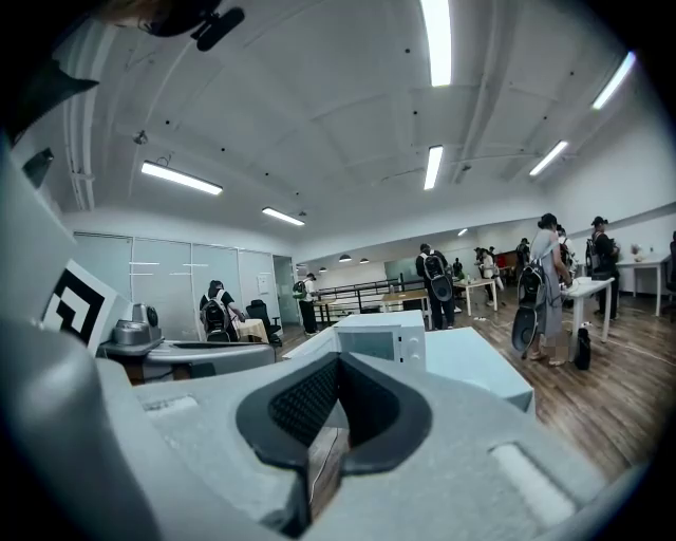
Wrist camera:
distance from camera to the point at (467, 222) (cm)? Roughly 338.2 cm from the viewpoint.
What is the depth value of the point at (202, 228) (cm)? Close to 266.6 cm.
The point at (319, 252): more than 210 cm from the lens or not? yes
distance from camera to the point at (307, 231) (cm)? The point at (307, 231) sits about 510.6 cm away.
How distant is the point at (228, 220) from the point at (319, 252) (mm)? Roughly 2695 mm in a straight line.
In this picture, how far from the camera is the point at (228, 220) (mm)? Around 3266 mm.
